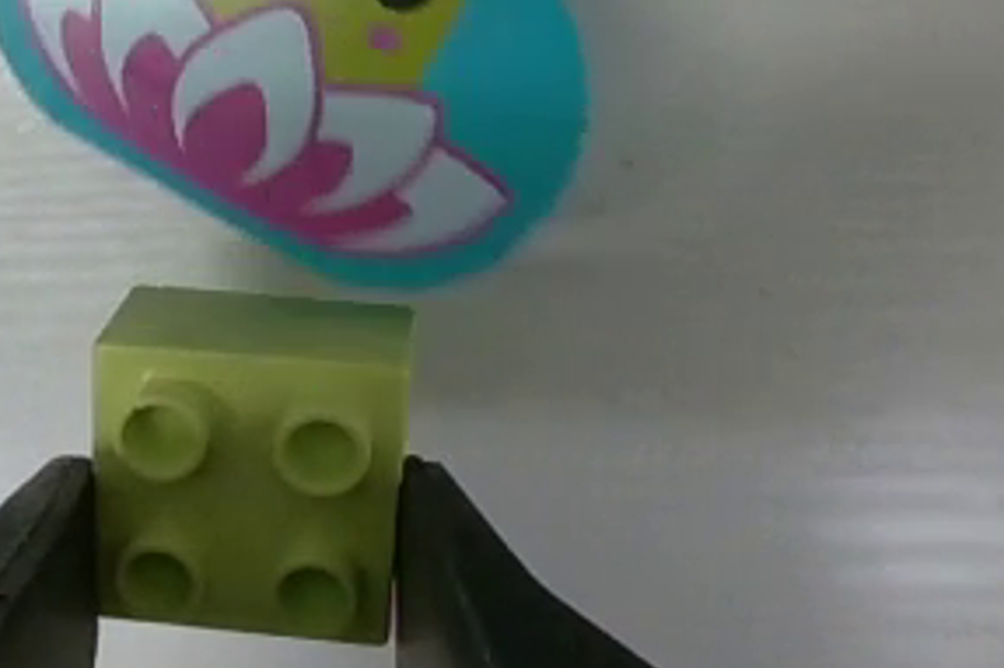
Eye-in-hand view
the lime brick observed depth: 13 centimeters.
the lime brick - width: 3 centimeters.
